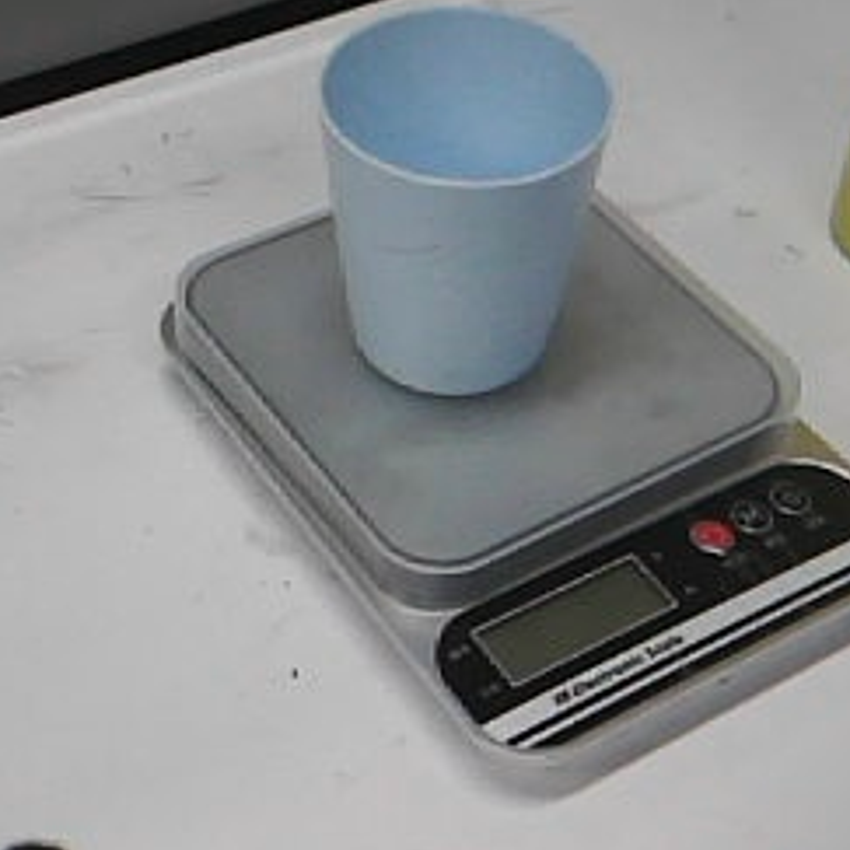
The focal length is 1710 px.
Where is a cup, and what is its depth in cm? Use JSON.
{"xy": [470, 120], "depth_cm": 46.8}
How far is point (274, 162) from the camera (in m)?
0.61
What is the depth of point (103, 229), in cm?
58.0
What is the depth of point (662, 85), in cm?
65.2
